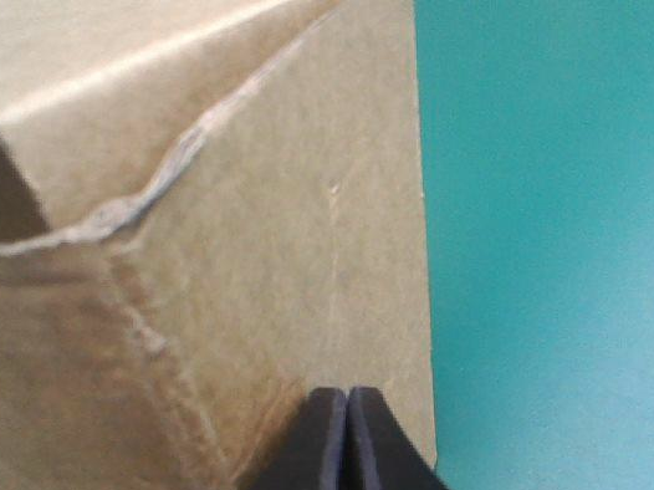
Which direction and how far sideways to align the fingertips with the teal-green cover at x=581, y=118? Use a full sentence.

In the left-right direction, the teal-green cover at x=581, y=118 is displaced from the claw by 12.1 cm to the right.

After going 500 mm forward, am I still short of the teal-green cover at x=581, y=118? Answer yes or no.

No.

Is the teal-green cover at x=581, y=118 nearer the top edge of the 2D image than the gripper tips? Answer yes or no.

Yes.

